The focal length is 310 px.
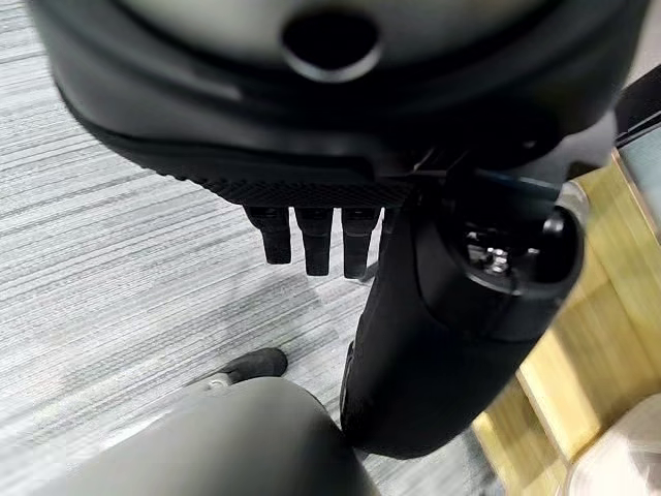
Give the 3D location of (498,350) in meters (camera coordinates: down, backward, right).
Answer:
(0.017, -0.058, 0.028)

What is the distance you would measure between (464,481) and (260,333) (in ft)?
1.679

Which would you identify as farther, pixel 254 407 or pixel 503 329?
pixel 254 407

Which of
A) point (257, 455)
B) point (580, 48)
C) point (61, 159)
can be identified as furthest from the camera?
point (61, 159)

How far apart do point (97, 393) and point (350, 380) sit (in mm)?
584

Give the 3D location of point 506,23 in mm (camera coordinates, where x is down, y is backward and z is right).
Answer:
(-30, -40, 20)

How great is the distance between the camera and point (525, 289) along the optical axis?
5.1cm

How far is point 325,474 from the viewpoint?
0.285 feet

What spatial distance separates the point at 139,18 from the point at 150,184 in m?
0.589

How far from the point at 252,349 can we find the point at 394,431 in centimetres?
50.8

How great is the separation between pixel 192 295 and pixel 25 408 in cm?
28.7

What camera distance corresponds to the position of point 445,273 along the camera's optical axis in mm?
54

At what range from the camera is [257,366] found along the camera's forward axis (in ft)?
1.582

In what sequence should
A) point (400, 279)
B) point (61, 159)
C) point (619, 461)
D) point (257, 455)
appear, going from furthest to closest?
point (61, 159), point (619, 461), point (257, 455), point (400, 279)

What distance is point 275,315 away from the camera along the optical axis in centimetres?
55.8

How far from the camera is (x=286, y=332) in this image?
55.9 cm

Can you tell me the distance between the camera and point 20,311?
1.546 feet

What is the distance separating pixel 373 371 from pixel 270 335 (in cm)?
51.0

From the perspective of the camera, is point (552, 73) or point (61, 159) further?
point (61, 159)

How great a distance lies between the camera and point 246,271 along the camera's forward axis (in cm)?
55.6

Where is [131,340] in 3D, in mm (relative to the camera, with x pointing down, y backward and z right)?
(129, -503, -345)

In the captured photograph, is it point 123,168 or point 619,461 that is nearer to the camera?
point 619,461

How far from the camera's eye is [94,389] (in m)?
0.486
